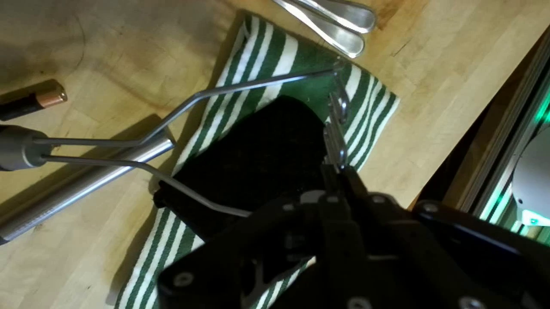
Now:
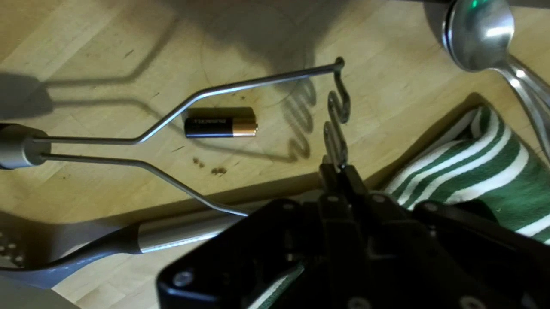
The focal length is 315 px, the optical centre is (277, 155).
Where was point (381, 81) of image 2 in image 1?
[156, 23]
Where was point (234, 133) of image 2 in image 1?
[42, 104]
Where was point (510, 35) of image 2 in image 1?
out of view
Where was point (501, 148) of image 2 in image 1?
[268, 42]
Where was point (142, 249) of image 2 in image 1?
[6, 238]
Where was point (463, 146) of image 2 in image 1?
[240, 51]
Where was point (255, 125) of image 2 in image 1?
[59, 92]
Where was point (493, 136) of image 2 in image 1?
[256, 34]
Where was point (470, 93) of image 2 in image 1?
[237, 10]
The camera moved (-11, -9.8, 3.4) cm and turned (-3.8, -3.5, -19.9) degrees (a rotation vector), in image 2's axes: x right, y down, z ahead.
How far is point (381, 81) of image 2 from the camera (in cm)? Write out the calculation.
Match in image 1: (156, 23)
Lens distortion: small
Corrected for the turn = (156, 23) rotated by (3.8, 3.5, 19.9) degrees = (230, -31)
Parallax in x = 230 − 381 = -151 px
Pixels from centre = 230 − 277 = -47 px
Depth = (focal length × move right − pixels from centre × move ahead) / parallax = (315 × (-11) − (-47) × 3.4) / (-151) = (-3465 − (-159.8)) / (-151) = -3305.2 / (-151) = 21.9 cm
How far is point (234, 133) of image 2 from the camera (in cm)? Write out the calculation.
Match in image 1: (42, 104)
Lens distortion: small
Corrected for the turn = (42, 104) rotated by (3.8, 3.5, 19.9) degrees = (100, 12)
Parallax in x = 100 − 234 = -134 px
Pixels from centre = 100 − 277 = -177 px
Depth = (focal length × move right − pixels from centre × move ahead) / parallax = (315 × (-11) − (-177) × 3.4) / (-134) = (-3465 − (-601.8)) / (-134) = -2863.2 / (-134) = 21.4 cm
